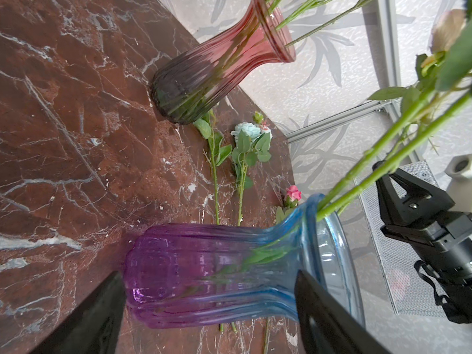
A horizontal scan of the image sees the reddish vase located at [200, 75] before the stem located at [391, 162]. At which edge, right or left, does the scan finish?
Right.

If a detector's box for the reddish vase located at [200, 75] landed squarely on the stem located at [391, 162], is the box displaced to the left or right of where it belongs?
Right.

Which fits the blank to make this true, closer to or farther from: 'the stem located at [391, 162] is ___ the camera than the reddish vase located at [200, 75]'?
Closer to.

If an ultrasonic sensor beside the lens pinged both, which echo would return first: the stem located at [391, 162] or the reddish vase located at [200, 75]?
The stem.

